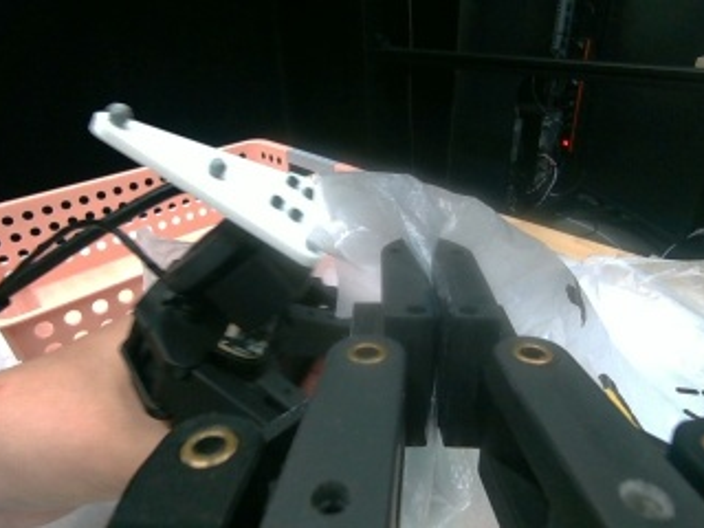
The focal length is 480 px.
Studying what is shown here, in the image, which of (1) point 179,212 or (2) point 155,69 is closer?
(1) point 179,212

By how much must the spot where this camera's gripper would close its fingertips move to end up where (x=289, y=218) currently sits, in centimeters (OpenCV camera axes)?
(-3.6, -2.1, 4.4)

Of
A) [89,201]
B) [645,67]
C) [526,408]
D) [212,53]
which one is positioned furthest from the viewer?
[212,53]

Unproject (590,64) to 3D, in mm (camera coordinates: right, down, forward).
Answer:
(489, -408, 942)

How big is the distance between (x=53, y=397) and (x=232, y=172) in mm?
99

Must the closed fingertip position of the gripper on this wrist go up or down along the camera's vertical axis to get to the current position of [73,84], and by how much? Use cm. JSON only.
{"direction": "up", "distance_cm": 40.7}

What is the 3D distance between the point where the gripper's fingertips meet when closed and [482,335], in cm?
3.4

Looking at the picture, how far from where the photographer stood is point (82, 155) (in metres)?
1.164

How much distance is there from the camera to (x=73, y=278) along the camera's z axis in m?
0.458

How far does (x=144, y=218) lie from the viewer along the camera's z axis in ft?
1.629

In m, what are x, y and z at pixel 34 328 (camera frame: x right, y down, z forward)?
(-0.174, 0.036, 0.274)

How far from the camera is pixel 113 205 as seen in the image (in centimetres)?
46.7

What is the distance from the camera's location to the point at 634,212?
1.743m

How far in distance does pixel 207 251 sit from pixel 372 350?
0.098m

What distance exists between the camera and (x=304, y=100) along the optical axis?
1.620 meters

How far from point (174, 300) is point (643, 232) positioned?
6.265 ft

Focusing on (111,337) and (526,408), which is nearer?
(526,408)

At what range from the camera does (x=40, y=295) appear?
0.436 m

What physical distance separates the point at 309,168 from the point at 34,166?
90.6 centimetres

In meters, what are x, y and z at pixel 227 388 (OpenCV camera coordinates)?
(-0.040, 0.040, 0.158)

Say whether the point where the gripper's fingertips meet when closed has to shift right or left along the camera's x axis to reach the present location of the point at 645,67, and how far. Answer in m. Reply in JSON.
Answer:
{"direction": "right", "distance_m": 0.549}

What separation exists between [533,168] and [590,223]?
0.323 m

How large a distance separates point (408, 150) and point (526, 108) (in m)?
0.546

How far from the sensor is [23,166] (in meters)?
1.086

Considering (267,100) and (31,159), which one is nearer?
(31,159)

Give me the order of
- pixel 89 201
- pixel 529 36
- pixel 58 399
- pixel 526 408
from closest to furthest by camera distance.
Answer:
1. pixel 526 408
2. pixel 58 399
3. pixel 89 201
4. pixel 529 36

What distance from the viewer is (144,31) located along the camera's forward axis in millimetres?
1172
